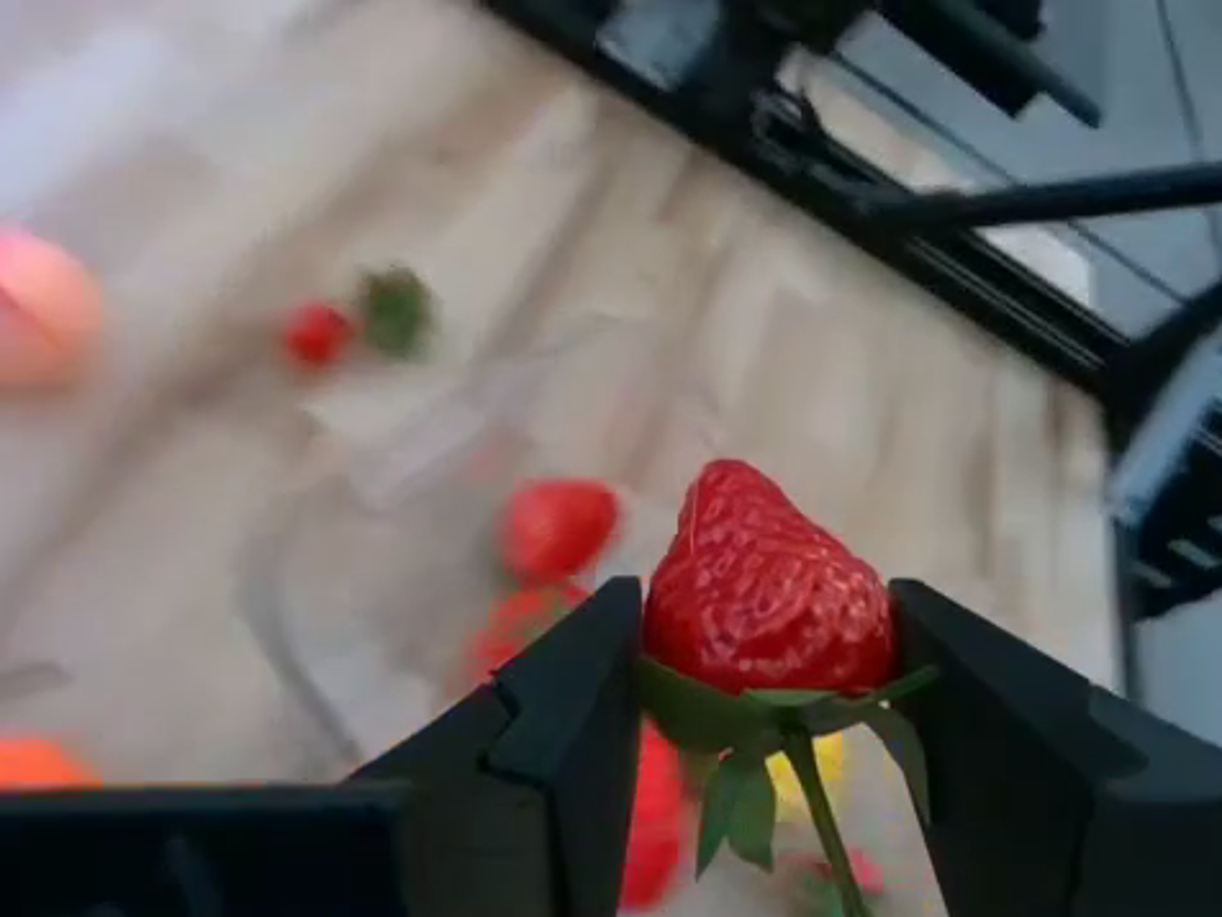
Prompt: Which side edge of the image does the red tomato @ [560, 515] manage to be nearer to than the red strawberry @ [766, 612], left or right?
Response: left

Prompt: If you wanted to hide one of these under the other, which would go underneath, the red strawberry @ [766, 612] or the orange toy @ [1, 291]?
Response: the red strawberry

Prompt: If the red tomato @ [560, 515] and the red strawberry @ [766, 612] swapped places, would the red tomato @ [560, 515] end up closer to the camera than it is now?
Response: yes

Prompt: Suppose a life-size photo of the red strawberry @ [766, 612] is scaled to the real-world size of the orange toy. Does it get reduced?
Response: no

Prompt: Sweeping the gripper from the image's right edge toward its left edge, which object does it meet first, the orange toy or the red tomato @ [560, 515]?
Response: the red tomato

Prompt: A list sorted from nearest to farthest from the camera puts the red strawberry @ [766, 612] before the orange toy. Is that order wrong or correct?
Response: correct

